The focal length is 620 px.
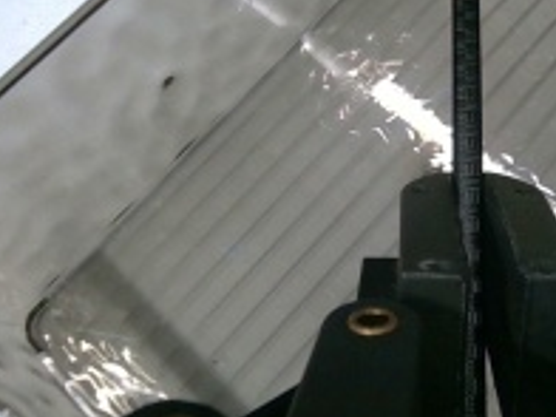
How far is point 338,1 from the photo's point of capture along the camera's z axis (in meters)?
0.227

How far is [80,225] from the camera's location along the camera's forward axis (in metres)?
0.219

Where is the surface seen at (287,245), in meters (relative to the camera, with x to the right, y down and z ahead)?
(0.004, 0.012, 0.208)

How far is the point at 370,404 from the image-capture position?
0.188ft

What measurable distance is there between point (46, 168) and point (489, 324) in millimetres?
148

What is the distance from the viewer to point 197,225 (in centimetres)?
22.1

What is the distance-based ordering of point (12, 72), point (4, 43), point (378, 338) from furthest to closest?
point (4, 43), point (12, 72), point (378, 338)

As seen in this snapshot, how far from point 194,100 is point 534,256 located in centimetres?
16.0

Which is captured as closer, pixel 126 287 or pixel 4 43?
pixel 126 287

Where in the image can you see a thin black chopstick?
(460,18)

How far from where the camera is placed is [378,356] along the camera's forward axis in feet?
0.208

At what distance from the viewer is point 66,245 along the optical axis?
0.220 m

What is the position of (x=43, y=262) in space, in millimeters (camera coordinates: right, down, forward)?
(-73, 17, 219)

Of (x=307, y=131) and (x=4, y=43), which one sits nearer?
(x=307, y=131)

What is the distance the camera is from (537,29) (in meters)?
0.201

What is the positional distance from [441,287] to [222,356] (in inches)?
5.63

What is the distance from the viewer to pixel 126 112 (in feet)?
0.651

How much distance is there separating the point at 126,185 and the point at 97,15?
6.6 cm
